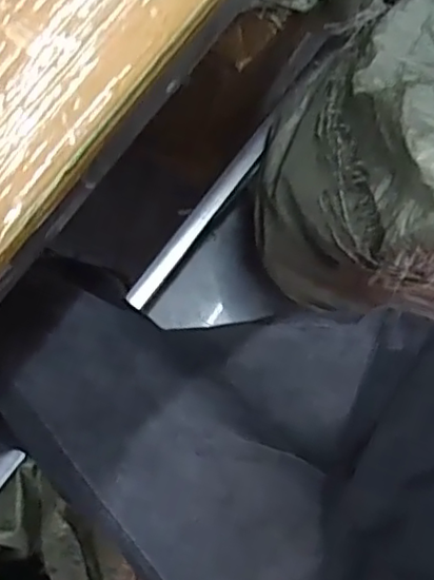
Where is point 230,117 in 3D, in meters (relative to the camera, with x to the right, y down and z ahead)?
(0.016, -0.264, 1.049)

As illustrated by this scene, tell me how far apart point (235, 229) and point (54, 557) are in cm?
60.5

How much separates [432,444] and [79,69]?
0.31 metres

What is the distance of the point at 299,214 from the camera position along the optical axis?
0.82 m

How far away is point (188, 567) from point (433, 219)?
38.1cm

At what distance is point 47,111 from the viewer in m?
0.27

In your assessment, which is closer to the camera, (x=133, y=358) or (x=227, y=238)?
(x=133, y=358)

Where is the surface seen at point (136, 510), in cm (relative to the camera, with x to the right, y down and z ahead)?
(-5.6, 15.1, 44.6)

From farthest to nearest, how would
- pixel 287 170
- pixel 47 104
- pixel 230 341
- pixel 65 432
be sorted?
pixel 287 170 > pixel 230 341 > pixel 65 432 > pixel 47 104

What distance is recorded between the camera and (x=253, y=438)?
0.47 m

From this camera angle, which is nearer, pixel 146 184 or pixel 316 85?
pixel 316 85

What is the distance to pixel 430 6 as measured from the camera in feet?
2.51

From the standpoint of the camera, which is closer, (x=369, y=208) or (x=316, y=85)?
(x=369, y=208)

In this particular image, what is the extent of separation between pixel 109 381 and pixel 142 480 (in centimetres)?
7.3

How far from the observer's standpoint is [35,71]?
0.27 m

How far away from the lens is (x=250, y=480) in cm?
45.0

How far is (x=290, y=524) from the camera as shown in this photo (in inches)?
17.50

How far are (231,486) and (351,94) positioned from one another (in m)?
0.46

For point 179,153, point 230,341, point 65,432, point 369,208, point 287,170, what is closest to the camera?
point 65,432

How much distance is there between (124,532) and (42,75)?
0.31 meters

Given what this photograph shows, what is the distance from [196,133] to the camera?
3.464 ft

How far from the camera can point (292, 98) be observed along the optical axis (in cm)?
89.7

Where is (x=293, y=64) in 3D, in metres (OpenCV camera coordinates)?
(0.123, -0.376, 1.161)
